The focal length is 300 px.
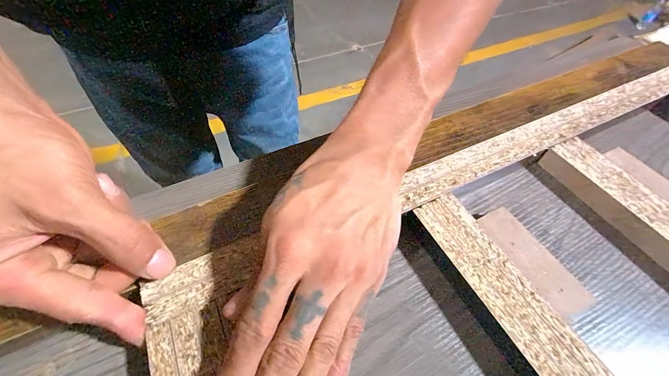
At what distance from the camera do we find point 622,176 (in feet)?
0.799

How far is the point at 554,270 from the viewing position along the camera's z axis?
198 millimetres

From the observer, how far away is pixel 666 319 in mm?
205

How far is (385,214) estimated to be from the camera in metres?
0.182

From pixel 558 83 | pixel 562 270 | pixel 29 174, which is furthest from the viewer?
pixel 558 83

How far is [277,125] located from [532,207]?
1.447ft

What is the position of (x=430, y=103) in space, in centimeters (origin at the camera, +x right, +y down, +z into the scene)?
(6.4, -5.7, 20.2)

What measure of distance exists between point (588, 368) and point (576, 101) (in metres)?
0.265

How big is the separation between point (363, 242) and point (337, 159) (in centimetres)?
5.2

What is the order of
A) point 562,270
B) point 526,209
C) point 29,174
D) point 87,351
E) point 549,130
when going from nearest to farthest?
point 29,174 < point 87,351 < point 562,270 < point 526,209 < point 549,130

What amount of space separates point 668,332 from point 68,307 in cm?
36.1

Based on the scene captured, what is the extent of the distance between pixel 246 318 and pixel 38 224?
0.336 ft

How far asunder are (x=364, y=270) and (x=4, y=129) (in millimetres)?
182

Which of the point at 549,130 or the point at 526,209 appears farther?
the point at 549,130

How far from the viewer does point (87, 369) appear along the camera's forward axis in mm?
171

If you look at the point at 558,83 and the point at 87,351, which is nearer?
the point at 87,351

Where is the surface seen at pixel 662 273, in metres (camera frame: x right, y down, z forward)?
(0.238, 0.062, 0.219)

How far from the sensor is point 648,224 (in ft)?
0.719

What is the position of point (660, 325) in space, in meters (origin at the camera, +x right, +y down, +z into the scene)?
(0.222, 0.094, 0.207)

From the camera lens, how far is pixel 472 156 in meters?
0.254

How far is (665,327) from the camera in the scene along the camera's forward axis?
206mm

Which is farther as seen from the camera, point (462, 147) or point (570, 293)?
point (462, 147)

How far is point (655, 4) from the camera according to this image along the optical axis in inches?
65.63
